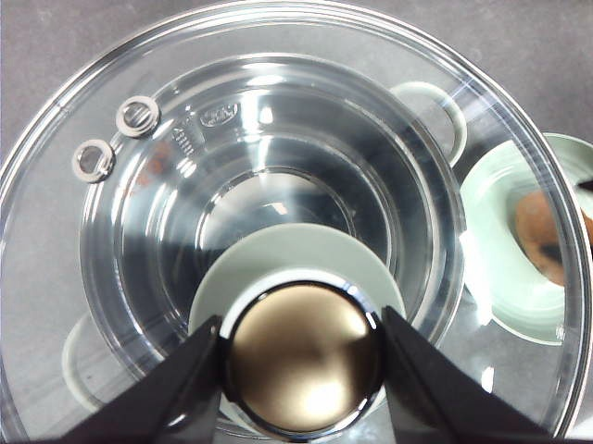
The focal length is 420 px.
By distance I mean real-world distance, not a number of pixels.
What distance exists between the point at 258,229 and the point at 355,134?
0.11 meters

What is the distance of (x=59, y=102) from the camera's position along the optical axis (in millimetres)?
177

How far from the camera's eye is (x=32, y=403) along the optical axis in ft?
1.21

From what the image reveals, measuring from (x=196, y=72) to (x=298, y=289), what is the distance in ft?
0.71

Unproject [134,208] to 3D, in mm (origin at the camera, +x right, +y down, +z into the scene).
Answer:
(-117, -9, 285)

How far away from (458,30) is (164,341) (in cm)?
42.1

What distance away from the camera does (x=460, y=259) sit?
272 mm

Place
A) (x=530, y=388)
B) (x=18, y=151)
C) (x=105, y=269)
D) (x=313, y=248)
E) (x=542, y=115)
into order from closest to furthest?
(x=313, y=248)
(x=18, y=151)
(x=105, y=269)
(x=530, y=388)
(x=542, y=115)

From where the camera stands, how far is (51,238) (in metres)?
0.39

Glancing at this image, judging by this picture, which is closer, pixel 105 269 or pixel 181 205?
pixel 105 269

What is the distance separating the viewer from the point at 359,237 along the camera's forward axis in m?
0.36

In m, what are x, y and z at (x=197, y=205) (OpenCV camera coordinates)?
(-0.091, -0.013, 0.345)

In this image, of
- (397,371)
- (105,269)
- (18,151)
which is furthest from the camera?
(105,269)

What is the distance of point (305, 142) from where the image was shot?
351 mm

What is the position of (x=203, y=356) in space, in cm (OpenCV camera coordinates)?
(-2.1, 2.7, 8.4)

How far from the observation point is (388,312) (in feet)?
0.33

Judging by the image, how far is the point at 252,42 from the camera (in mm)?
427

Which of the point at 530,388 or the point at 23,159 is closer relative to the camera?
the point at 23,159

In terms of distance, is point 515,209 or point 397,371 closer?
point 397,371

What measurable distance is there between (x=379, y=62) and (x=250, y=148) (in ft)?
0.62

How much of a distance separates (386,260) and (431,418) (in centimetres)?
29.4

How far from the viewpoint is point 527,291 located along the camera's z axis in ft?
1.37

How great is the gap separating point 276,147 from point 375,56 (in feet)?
0.57
